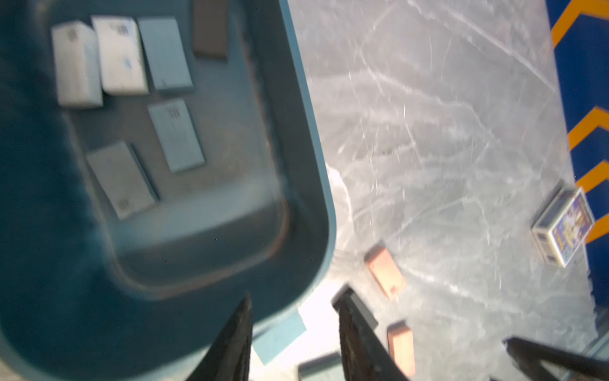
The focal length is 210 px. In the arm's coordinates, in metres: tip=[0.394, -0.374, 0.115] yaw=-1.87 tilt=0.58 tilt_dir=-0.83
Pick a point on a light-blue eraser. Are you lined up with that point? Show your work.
Light-blue eraser: at (159, 30)
Going straight down, the gripper lands at: (265, 254)
Offset right in the picture ≈ -0.076 m
Offset up in the picture ≈ 0.154 m
Picture right, in the arm's axes = (cos(yaw), sin(yaw)) = (cos(-1.87), sin(-1.87)) = (-0.295, -0.956)
Picture up, in the arm's axes = (-sin(yaw), cos(yaw)) = (0.956, -0.295)
Move = offset right × picture right + offset up × picture up = -0.076 × (-0.295, -0.956) + 0.154 × (0.956, -0.295) = (0.170, 0.027) m
New position = tip + move = (0.394, -0.374) + (0.170, 0.027) = (0.564, -0.347) m
Distance to move = √(0.170² + 0.027²) = 0.172 m
Lined up (within 0.02 m)? 0.172 ≥ 0.02, so no
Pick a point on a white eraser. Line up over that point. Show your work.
White eraser: at (73, 36)
Going straight down, the gripper lands at: (265, 254)
Offset right in the picture ≈ -0.122 m
Offset up in the picture ≈ 0.140 m
Picture right, in the arm's axes = (cos(yaw), sin(yaw)) = (cos(-1.87), sin(-1.87)) = (-0.295, -0.956)
Picture up, in the arm's axes = (-sin(yaw), cos(yaw)) = (0.956, -0.295)
Move = offset right × picture right + offset up × picture up = -0.122 × (-0.295, -0.956) + 0.140 × (0.956, -0.295) = (0.170, 0.075) m
New position = tip + move = (0.394, -0.374) + (0.170, 0.075) = (0.564, -0.299) m
Distance to move = √(0.170² + 0.075²) = 0.186 m
Lined up before the move (within 0.02 m)? 0.186 ≥ 0.02, so no
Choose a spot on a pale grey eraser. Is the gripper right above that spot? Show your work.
Pale grey eraser: at (113, 162)
Going straight down, the gripper lands at: (265, 254)
Offset right in the picture ≈ -0.103 m
Offset up in the picture ≈ 0.067 m
Picture right, in the arm's axes = (cos(yaw), sin(yaw)) = (cos(-1.87), sin(-1.87)) = (-0.295, -0.956)
Picture up, in the arm's axes = (-sin(yaw), cos(yaw)) = (0.956, -0.295)
Move = offset right × picture right + offset up × picture up = -0.103 × (-0.295, -0.956) + 0.067 × (0.956, -0.295) = (0.094, 0.079) m
New position = tip + move = (0.394, -0.374) + (0.094, 0.079) = (0.488, -0.295) m
Distance to move = √(0.094² + 0.079²) = 0.123 m
Lined up (within 0.02 m)? 0.123 ≥ 0.02, so no
